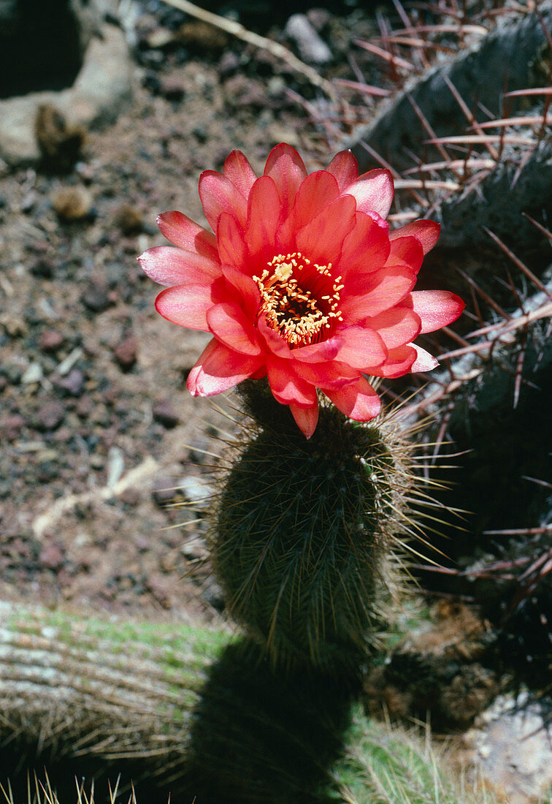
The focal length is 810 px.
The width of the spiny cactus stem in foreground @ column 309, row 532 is 0.06 m.
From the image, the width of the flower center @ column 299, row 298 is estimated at 0.03 m.
